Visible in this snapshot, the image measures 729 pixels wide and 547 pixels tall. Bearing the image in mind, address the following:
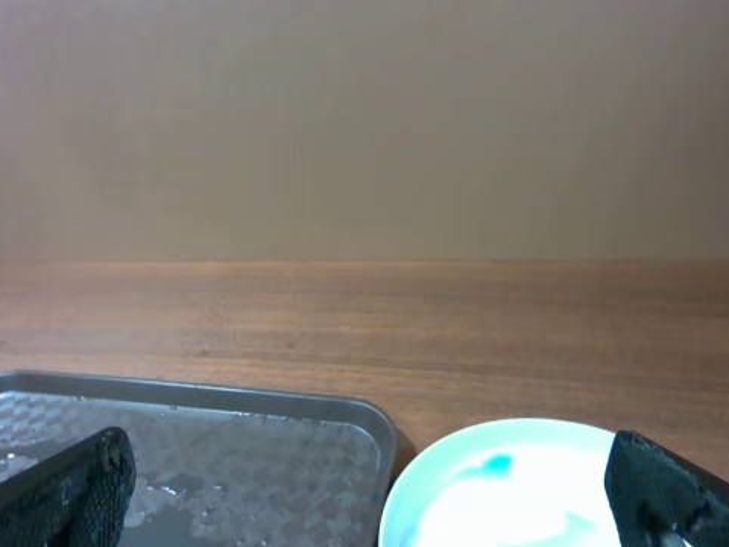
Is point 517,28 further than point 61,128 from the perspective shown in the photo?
No

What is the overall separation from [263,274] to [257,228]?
6.5 cm

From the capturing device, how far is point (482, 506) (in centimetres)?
29.3

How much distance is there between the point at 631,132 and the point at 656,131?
25mm

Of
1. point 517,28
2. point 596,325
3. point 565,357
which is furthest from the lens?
point 517,28

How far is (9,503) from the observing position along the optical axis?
0.065 meters

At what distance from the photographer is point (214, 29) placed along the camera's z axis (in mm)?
559

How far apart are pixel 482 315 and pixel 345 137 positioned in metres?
0.263

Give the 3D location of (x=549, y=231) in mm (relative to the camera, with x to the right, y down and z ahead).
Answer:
(221, -50, 586)

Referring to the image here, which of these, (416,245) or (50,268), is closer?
(416,245)

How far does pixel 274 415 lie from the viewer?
0.386 meters

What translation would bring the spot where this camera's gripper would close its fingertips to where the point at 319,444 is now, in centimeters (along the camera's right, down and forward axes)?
(-3.3, 8.8, 25.9)

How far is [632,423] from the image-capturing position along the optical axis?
0.346 meters

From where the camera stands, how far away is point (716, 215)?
539 mm

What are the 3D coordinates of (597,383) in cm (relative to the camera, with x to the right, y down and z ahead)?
(18.5, 8.8, 38.8)

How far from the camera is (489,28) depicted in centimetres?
50.3

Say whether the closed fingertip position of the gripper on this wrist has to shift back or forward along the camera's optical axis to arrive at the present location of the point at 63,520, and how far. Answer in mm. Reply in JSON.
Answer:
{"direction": "back", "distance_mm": 20}

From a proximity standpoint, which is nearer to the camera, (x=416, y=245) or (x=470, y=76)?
(x=470, y=76)

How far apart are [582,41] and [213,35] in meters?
0.402

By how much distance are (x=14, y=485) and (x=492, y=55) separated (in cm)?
54.6

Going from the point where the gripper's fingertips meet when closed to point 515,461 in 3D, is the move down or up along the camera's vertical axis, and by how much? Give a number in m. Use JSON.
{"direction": "down", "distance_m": 0.085}

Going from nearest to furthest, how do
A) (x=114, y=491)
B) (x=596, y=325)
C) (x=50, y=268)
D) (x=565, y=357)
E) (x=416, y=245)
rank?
(x=114, y=491)
(x=565, y=357)
(x=596, y=325)
(x=416, y=245)
(x=50, y=268)

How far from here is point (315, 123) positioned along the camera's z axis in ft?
1.919

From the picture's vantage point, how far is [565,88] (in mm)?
513

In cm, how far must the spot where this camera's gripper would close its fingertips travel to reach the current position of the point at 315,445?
27.5

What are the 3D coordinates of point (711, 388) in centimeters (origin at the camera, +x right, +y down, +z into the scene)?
(26.5, 8.8, 37.0)

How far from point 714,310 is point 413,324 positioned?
0.288 m
